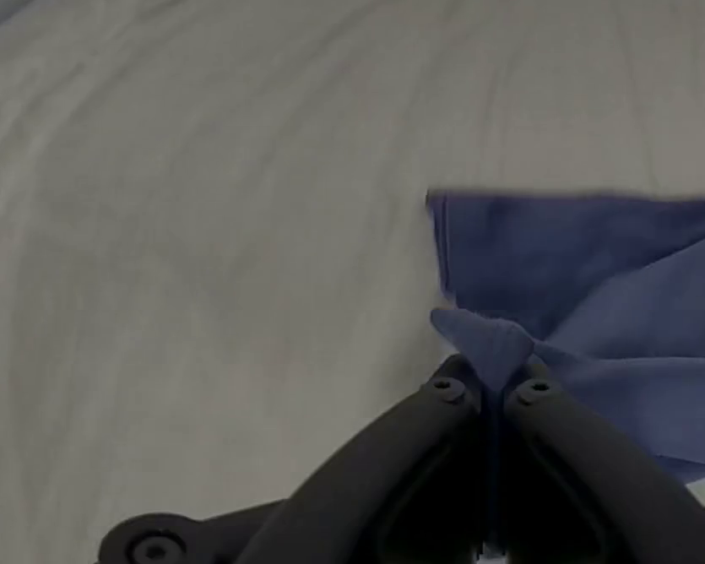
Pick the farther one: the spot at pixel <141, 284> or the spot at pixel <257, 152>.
spot at pixel <257, 152>
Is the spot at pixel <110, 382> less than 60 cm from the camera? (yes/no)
yes
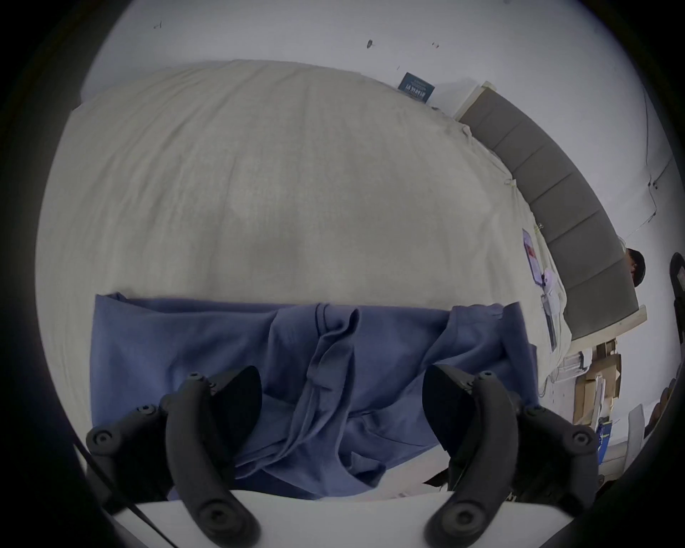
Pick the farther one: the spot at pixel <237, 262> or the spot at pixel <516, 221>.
spot at pixel <516, 221>
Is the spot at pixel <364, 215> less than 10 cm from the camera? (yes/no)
no
